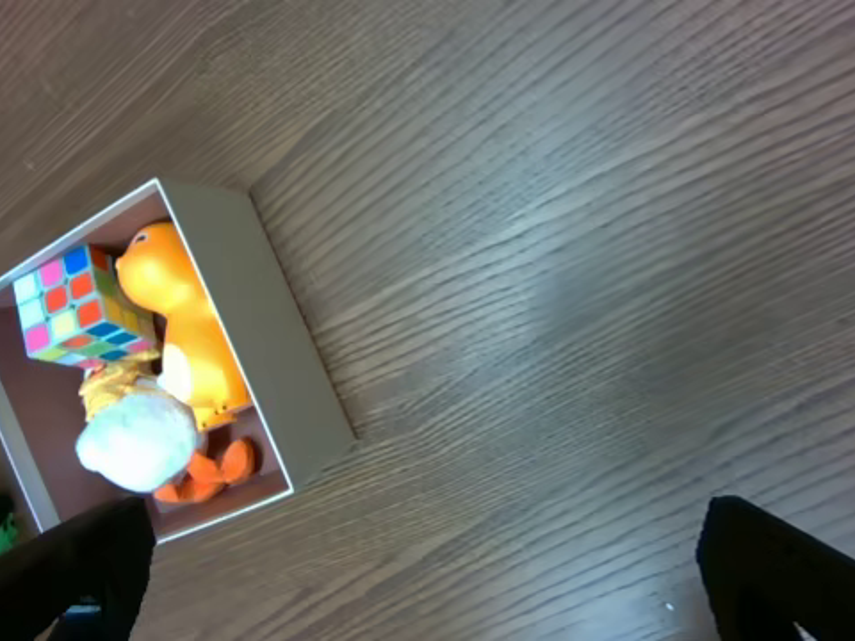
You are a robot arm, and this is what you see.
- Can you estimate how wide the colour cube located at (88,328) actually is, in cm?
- 6.9 cm
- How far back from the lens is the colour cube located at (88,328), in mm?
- 362 mm
